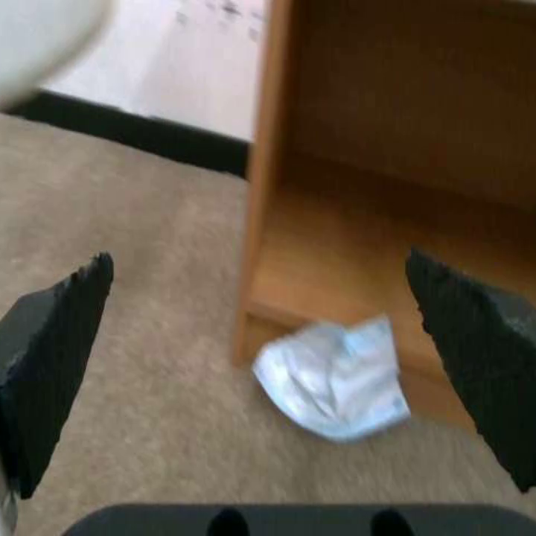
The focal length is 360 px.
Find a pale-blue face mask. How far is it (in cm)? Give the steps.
Pixel: (333, 380)
Edge pixels: (268, 396), (399, 368)
Apparent span = sqrt((399 - 268)**2 + (396 - 368)**2) = 134 px
Physical span ~ 12.1 cm
Depth = focal length * physical span / apparent span = 360 * 12.1 / 134 = 32.5 cm
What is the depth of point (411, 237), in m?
0.46
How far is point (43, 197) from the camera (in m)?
0.55
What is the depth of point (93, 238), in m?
0.50
